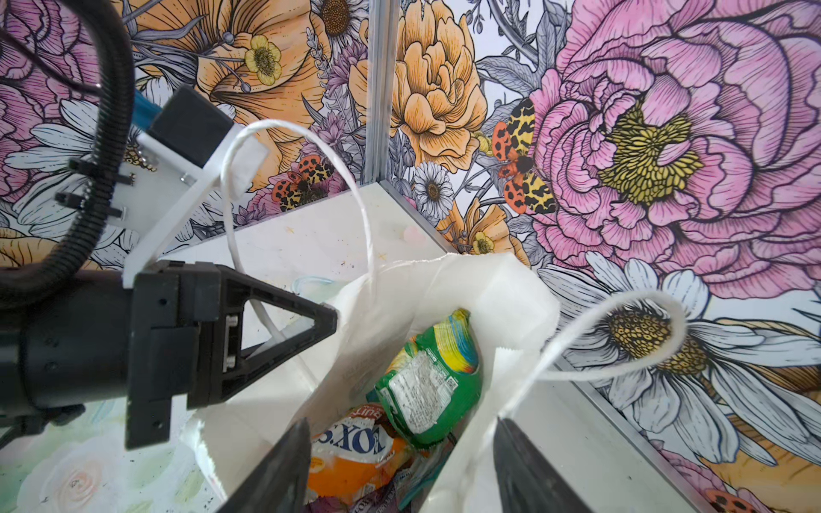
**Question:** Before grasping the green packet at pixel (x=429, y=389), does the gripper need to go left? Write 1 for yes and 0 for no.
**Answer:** 0

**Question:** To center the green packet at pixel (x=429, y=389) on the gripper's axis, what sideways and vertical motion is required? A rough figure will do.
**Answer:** Shift 3 cm right and 13 cm down.

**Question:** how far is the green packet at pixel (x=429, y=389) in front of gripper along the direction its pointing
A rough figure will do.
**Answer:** 14 cm more.

